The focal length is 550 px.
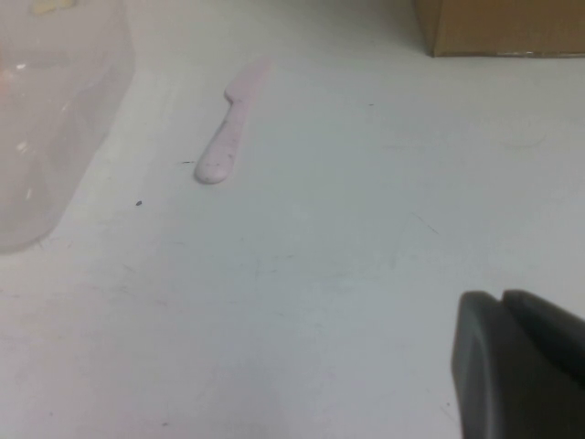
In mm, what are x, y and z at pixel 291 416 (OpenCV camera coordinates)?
(2, 79, 229)

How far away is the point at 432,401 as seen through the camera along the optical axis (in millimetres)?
229

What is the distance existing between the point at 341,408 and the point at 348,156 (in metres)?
0.18

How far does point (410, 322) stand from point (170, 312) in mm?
117

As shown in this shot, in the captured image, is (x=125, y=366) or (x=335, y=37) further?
(x=335, y=37)

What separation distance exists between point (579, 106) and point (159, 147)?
0.960 ft

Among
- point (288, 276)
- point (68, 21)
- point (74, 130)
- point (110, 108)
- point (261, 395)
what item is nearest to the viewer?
point (261, 395)

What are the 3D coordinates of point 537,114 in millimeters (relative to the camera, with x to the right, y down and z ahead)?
(175, -77, 386)

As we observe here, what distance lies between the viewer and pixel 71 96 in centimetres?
37.0

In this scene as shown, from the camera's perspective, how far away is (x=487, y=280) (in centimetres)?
27.7

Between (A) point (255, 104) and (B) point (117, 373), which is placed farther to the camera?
(A) point (255, 104)

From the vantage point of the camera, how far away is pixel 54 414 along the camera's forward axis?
237mm

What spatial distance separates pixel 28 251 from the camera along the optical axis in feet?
1.03

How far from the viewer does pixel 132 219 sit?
1.070ft

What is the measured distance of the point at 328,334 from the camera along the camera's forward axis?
0.848 ft

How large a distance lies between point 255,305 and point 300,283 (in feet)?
0.09

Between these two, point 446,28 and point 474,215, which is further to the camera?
point 446,28

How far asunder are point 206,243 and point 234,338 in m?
0.07

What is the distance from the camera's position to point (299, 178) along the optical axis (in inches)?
13.57

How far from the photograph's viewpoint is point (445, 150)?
0.36 metres

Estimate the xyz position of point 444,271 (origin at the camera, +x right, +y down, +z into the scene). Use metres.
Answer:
(0.082, 0.023, 0.284)

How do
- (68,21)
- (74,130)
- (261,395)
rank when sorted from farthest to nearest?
(68,21)
(74,130)
(261,395)

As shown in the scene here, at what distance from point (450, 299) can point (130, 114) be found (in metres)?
0.26
